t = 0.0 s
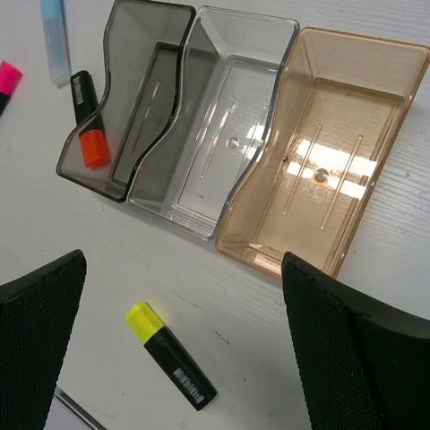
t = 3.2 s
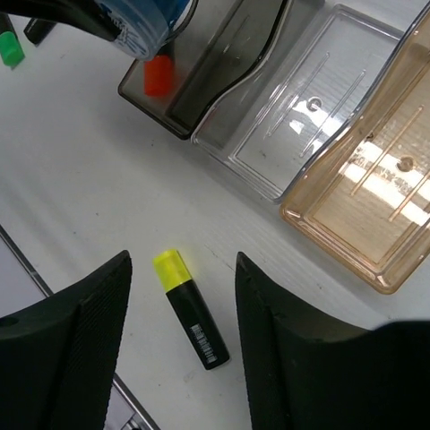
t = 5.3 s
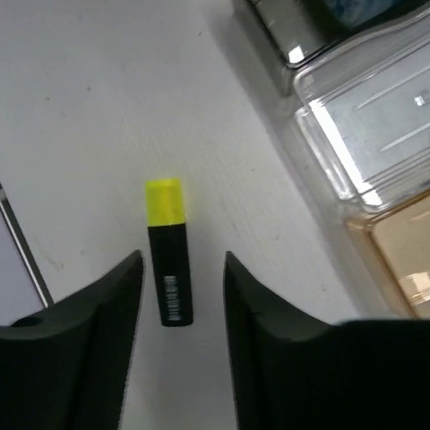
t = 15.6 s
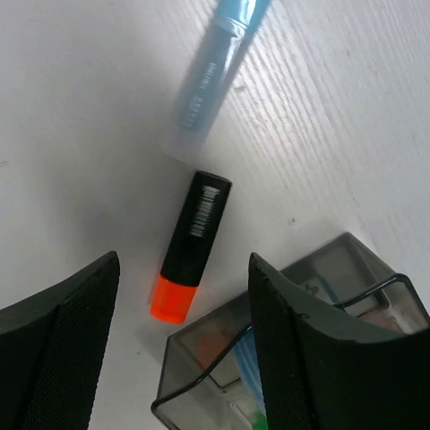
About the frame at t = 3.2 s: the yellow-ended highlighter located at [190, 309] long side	0.107 meters
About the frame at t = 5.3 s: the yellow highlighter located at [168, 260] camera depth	0.248 meters
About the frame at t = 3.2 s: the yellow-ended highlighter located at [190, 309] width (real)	0.027 meters
